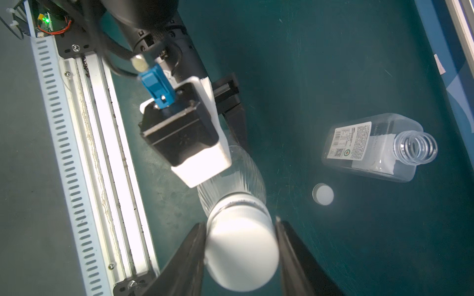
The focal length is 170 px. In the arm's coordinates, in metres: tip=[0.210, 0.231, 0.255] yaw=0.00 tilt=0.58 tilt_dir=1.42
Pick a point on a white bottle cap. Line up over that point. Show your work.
White bottle cap: at (240, 246)
Spot straight below the gripper: (246, 234)
Gap right in the picture ≈ -0.004 m
Gap up in the picture ≈ -0.001 m
Picture right, in the arm's axes = (cos(yaw), sin(yaw)) = (cos(0.00), sin(0.00)) = (1.000, 0.000)
Picture up, in the arm's axes = (-sin(yaw), cos(yaw)) = (0.000, 1.000)
Move = gap right · picture right + gap up · picture up = -0.004 · (1.000, 0.000) + (-0.001) · (0.000, 1.000) = (-0.004, -0.001) m
Target = tip + move = (0.210, 0.231) + (-0.004, -0.001) = (0.206, 0.230) m
Length of the move = √((-0.004)² + (-0.001)²) = 0.004 m
Lined up before the move (within 0.02 m)? 0.004 < 0.02, so yes
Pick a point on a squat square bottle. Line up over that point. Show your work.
Squat square bottle: at (371, 149)
Spot straight below the gripper: (246, 234)
Gap right in the picture ≈ 0.199 m
Gap up in the picture ≈ 0.054 m
Picture right, in the arm's axes = (cos(yaw), sin(yaw)) = (cos(0.00), sin(0.00)) = (1.000, 0.000)
Picture up, in the arm's axes = (-sin(yaw), cos(yaw)) = (0.000, 1.000)
Move = gap right · picture right + gap up · picture up = 0.199 · (1.000, 0.000) + 0.054 · (0.000, 1.000) = (0.199, 0.054) m
Target = tip + move = (0.210, 0.231) + (0.199, 0.054) = (0.409, 0.285) m
Length of the move = √(0.199² + 0.054²) = 0.206 m
Lined up before the move (within 0.02 m)? 0.206 ≥ 0.02, so no
